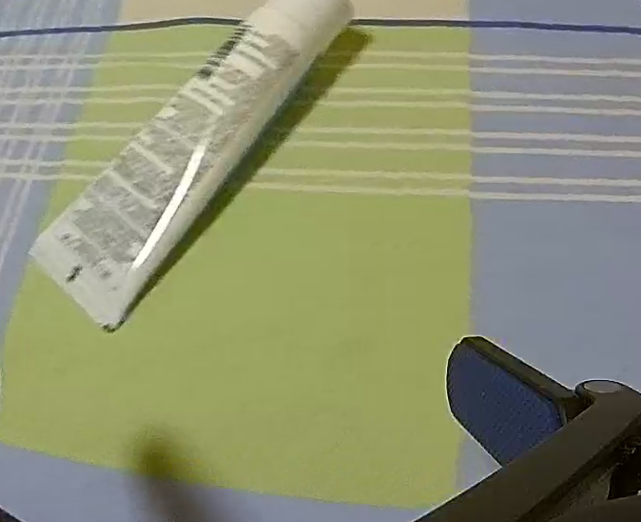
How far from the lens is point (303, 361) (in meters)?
0.210

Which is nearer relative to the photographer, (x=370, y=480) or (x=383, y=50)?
(x=370, y=480)

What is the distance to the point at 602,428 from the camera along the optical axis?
3.35 inches

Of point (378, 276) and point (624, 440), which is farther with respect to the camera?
point (378, 276)

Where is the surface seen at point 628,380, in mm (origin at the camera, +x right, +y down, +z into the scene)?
(91, 37, 195)

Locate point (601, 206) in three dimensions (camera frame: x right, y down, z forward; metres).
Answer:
(0.092, -0.015, 0.220)

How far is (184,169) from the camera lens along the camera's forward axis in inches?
8.97

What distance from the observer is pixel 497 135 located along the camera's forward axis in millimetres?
237

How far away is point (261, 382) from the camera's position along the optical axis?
208mm

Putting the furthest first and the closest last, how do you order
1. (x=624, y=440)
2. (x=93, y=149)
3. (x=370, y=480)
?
1. (x=93, y=149)
2. (x=370, y=480)
3. (x=624, y=440)

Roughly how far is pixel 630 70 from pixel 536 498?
0.215m

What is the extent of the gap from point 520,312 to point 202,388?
0.097 metres

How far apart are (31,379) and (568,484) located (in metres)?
0.186

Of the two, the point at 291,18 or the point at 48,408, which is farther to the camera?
the point at 291,18

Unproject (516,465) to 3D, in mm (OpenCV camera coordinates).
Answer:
(23, 24, 78)

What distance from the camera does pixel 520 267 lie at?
0.215 metres

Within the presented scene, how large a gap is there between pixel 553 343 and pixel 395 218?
64mm

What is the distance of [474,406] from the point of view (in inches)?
5.04

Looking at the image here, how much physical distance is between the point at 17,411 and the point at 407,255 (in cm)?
13.3

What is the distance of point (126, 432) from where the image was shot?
8.08 inches

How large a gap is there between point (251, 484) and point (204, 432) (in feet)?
0.069

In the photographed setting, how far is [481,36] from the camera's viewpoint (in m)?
0.255

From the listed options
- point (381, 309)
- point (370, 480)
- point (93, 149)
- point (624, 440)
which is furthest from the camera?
point (93, 149)
